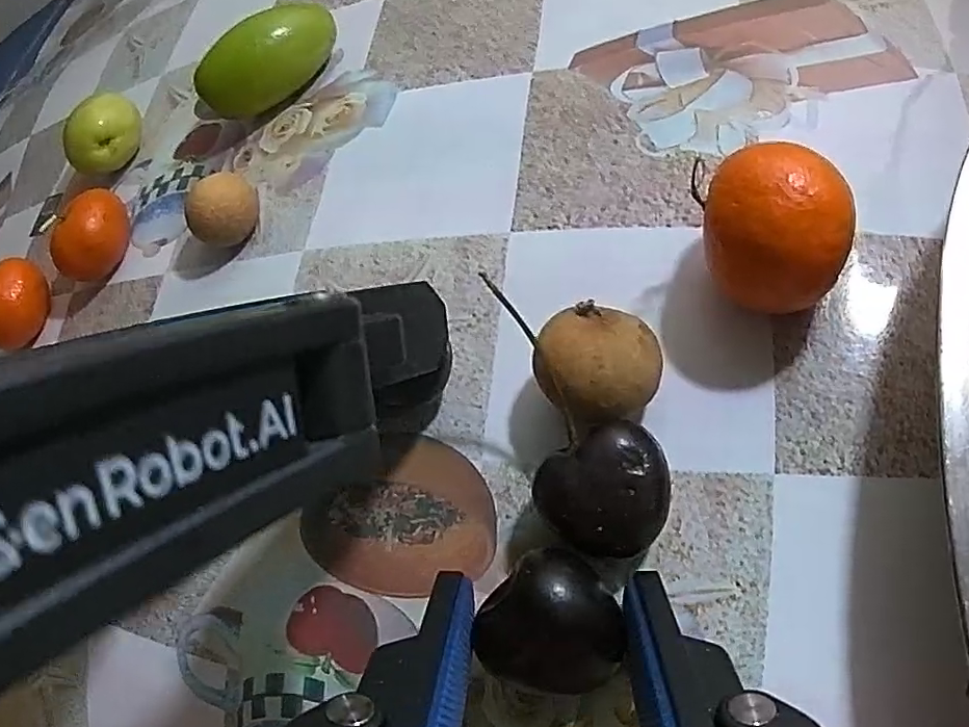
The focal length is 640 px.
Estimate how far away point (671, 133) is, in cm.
15.8
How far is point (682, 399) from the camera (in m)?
0.14
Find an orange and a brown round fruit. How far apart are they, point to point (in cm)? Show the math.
Orange: at (778, 207), depth ≈ 11.0 cm
Brown round fruit: at (604, 362), depth ≈ 12.3 cm
Offset across the image ≈ 4.4 cm
Depth offset = 12.3 - 11.0 = 1.3 cm
Total distance = √(offset across the image² + depth offset²) = √(4.4² + 1.3²) = 4.6 cm
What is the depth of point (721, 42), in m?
0.16
